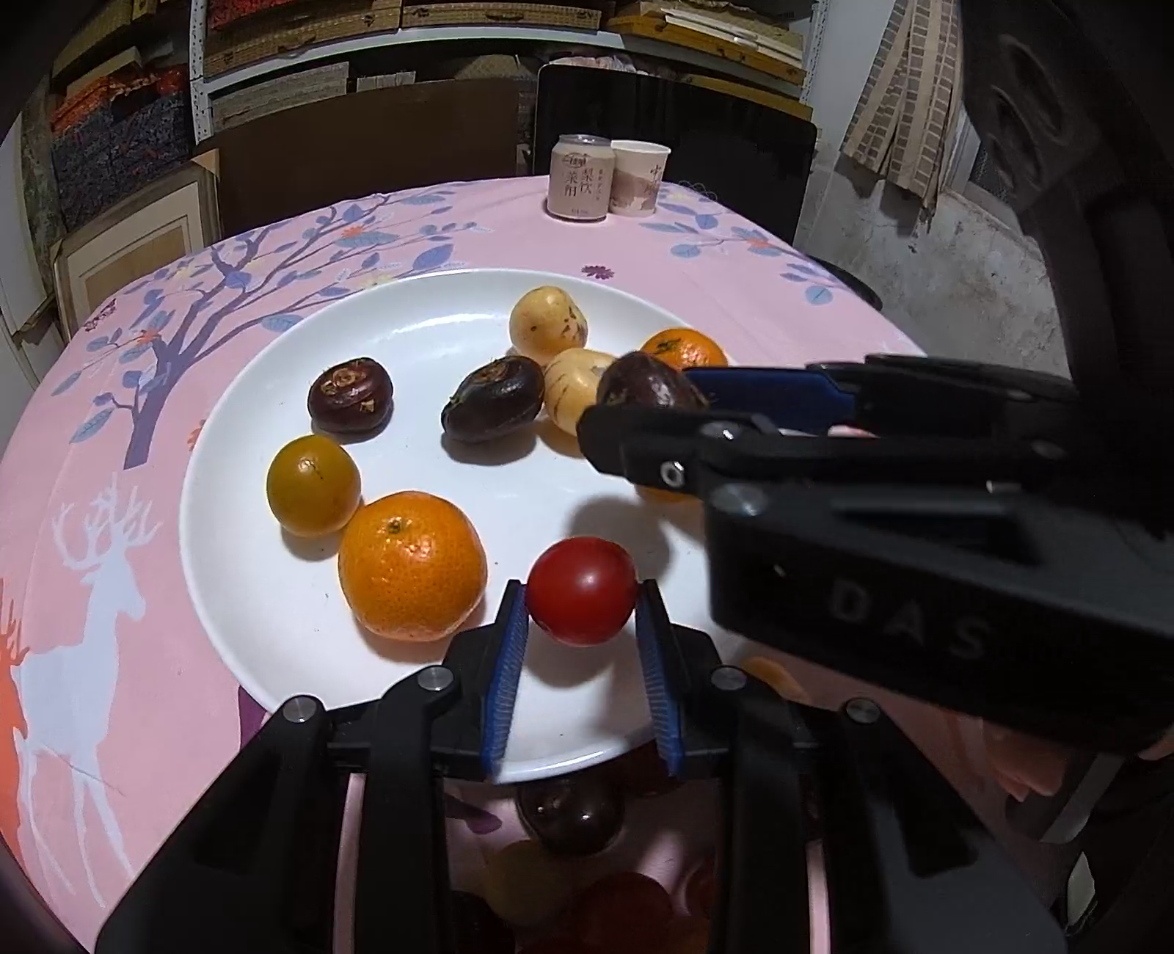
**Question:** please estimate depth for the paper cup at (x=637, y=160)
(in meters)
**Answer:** 0.382 meters.

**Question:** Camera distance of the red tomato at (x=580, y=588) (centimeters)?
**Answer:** 10.8 centimeters.

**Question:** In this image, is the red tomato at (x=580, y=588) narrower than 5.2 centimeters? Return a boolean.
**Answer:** True

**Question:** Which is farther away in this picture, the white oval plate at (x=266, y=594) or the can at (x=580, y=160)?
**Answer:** The can.

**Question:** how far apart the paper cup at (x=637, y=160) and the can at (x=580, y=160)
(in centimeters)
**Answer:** 6.8 centimeters.

